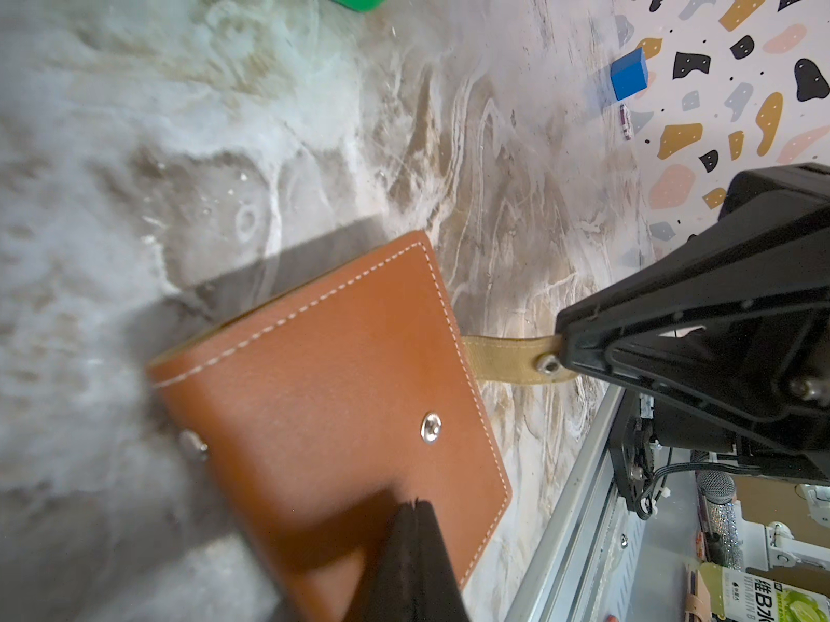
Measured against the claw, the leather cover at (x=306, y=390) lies left.
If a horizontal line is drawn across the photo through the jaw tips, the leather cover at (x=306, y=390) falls above it.
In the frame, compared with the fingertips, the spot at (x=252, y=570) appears lower.
